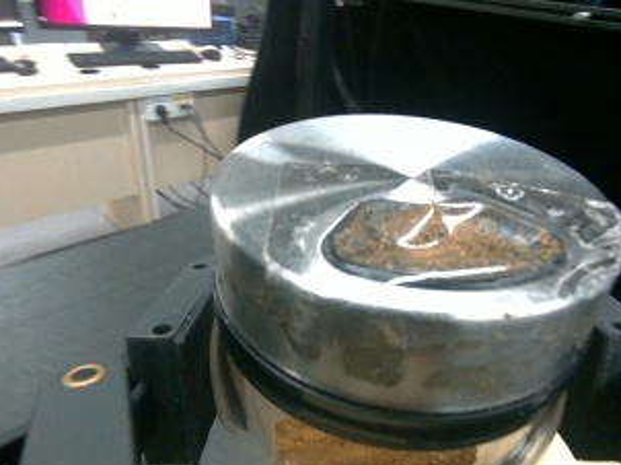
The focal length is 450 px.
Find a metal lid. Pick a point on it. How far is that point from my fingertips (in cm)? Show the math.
Where the fingertips would meet: at (373, 277), depth: about 11.4 cm
Metal lid: at (418, 313), depth: about 5.7 cm
Ahead = object depth - fingertip depth = 5.7 - 11.4 = -5.7 cm
Right of the fingertips: about 0.1 cm
Down from the fingertips: about 0.1 cm
Straight-line distance = sqrt(ahead^2 + right^2 + down^2) = sqrt((-5.7)^2 + 0.1^2 + 0.1^2) = 5.7 cm
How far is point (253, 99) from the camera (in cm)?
154.9
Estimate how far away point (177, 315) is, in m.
0.078
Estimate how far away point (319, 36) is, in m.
1.375
